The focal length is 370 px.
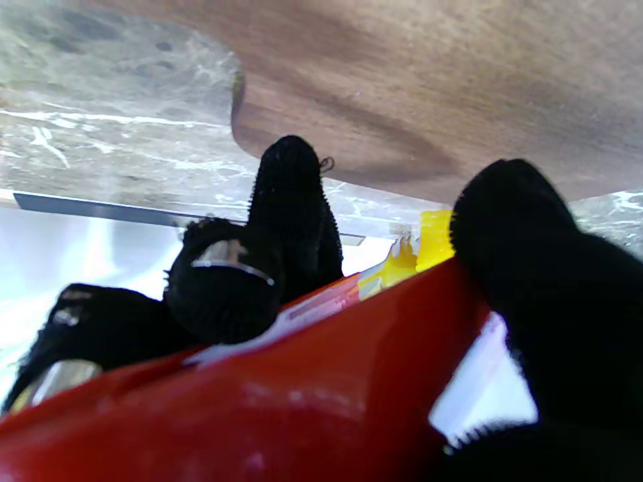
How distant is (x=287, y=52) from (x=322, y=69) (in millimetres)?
16

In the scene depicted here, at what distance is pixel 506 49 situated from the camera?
5.06 inches

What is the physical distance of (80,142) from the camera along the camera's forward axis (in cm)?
22.6

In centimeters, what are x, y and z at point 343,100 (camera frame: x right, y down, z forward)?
(0.9, -5.9, 15.8)

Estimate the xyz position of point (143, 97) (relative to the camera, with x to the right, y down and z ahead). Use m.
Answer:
(-0.091, -0.073, 0.175)

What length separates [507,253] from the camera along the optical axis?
7.2cm

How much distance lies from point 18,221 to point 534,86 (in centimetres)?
53.0

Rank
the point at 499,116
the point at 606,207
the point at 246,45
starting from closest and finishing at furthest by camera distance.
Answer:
the point at 246,45 < the point at 499,116 < the point at 606,207

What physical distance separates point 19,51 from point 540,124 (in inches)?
9.20

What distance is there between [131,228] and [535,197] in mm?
500

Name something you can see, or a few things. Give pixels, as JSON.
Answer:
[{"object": "red handle", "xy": [252, 395]}, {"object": "corn", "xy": [433, 241]}]

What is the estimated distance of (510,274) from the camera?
0.069 m

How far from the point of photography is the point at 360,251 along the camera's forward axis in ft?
2.081

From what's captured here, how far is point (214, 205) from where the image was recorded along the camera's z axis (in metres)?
0.376

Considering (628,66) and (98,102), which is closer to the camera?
(628,66)

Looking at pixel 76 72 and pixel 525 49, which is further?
pixel 76 72

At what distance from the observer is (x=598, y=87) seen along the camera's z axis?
0.501 feet

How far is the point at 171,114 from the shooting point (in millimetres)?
192
